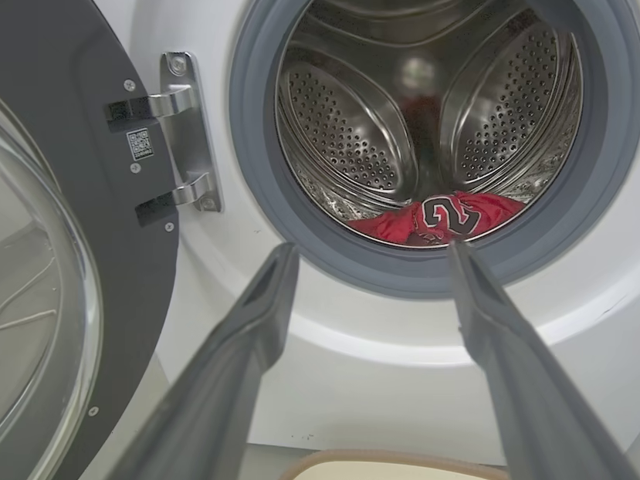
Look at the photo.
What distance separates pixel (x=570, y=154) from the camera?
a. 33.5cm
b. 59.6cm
a
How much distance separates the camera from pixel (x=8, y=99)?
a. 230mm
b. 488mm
a
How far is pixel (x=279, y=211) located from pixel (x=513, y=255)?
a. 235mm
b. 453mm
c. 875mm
a
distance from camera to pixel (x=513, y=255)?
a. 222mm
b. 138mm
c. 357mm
c
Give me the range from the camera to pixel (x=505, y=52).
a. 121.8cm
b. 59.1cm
b
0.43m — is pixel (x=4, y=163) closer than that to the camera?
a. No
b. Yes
b
